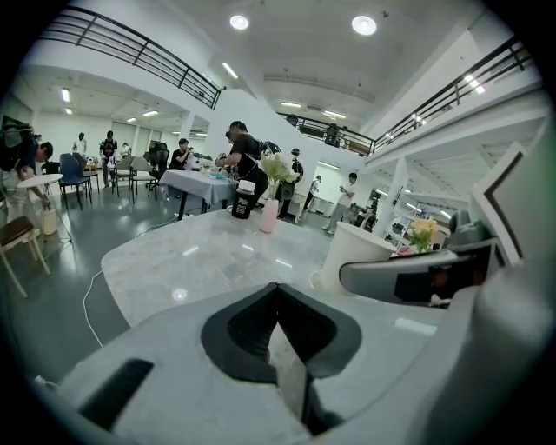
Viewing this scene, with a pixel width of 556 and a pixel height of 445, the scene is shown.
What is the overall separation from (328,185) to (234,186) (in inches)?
194.75

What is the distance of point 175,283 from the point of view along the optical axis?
0.583ft

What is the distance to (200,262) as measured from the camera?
24.8 cm

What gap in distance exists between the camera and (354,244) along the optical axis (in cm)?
11.2

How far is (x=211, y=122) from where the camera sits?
11.805ft

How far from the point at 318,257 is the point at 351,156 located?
533.2 cm

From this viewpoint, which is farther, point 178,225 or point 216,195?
point 216,195

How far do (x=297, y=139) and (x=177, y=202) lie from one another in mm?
3368

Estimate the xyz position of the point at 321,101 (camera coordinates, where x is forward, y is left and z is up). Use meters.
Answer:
(5.251, -2.241, 6.106)

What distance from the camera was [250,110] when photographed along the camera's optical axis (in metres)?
3.289

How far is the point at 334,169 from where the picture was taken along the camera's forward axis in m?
5.229

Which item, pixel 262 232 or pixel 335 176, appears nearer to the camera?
pixel 262 232

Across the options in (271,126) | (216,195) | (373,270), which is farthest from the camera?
(271,126)

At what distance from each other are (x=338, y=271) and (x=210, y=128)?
5.258 meters

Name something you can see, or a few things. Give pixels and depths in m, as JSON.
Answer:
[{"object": "cup", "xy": [352, 256], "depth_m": 0.113}]

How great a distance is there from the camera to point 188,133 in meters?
3.199

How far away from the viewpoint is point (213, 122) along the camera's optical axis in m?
3.580

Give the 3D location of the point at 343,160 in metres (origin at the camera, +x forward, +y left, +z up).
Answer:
(4.426, -2.492, 2.226)
